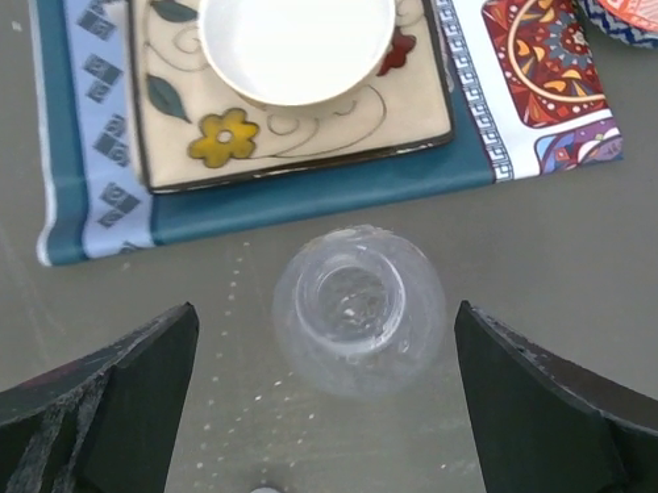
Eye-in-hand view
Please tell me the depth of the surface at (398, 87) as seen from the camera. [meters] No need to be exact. 0.35 m
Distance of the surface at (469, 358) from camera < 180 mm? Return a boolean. true
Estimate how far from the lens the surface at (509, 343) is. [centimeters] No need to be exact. 11 cm
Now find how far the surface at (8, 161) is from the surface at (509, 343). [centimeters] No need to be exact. 40 cm
